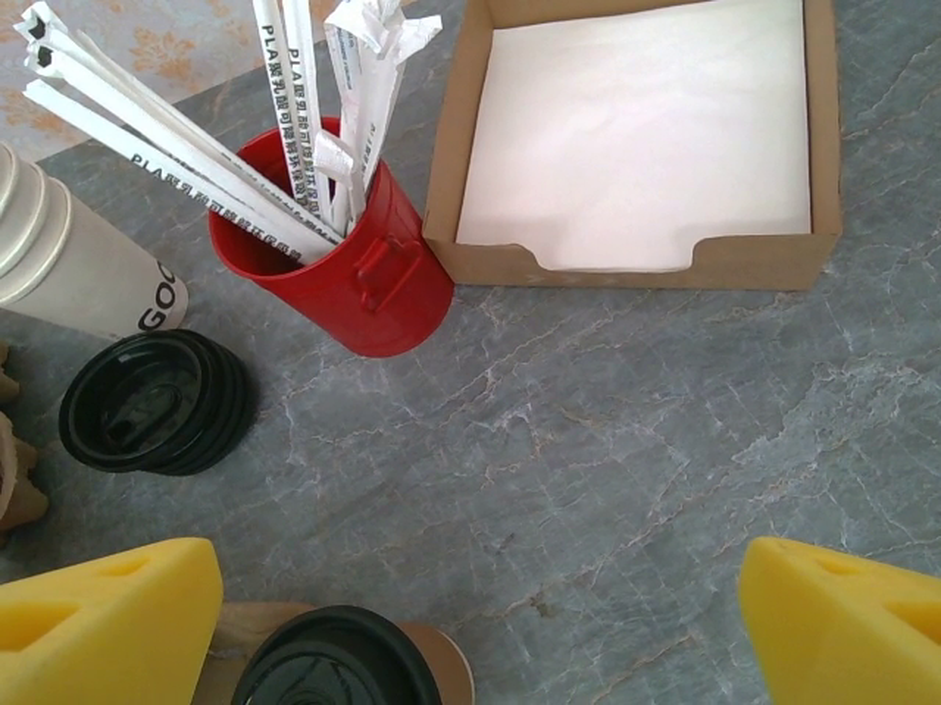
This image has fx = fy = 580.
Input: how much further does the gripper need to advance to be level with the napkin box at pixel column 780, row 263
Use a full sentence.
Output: The forward offset of the napkin box at pixel column 780, row 263 from the gripper's fingertips along the tool axis is 8.0 in.
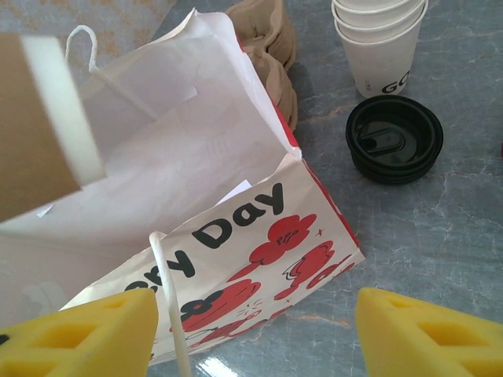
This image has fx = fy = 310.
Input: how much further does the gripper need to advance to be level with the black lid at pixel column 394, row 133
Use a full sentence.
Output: The forward offset of the black lid at pixel column 394, row 133 from the gripper's fingertips along the tool axis is 9.6 in.
